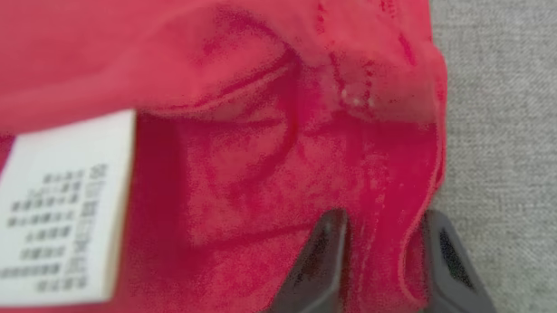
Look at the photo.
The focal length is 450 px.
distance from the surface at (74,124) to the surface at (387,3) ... 8.4 centimetres
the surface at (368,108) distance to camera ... 9.1 centimetres
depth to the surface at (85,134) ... 8.5 centimetres
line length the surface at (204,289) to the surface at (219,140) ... 3.2 centimetres
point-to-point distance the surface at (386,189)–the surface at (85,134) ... 5.7 centimetres
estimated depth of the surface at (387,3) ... 12.4 centimetres
